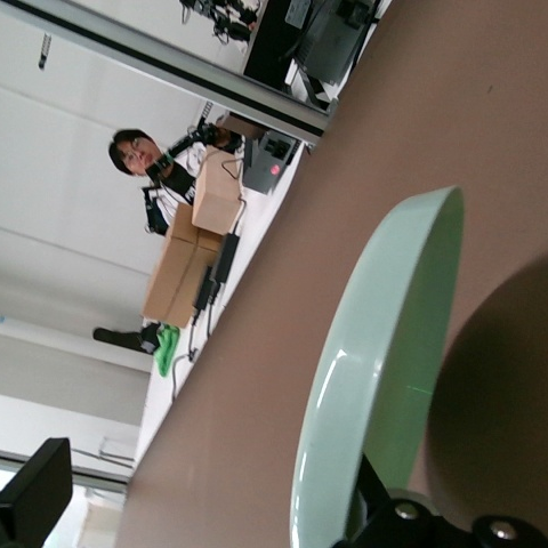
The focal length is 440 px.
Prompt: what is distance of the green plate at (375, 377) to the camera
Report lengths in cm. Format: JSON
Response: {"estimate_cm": 14.0}

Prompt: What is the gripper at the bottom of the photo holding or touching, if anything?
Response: The gripper appears to be at the rim of a pale green dish, seemingly gripping it.

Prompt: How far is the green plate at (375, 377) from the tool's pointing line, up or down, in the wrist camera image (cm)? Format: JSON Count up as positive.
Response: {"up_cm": 3.3}

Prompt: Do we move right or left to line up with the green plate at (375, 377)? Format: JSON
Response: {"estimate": "right"}

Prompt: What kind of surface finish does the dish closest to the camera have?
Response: Smooth and glossy

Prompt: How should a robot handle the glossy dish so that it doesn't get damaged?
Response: Grip it gently but securely by the rim and set it down slowly, since it may be breakable.

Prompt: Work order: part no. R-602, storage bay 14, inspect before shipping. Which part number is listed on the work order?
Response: R-602

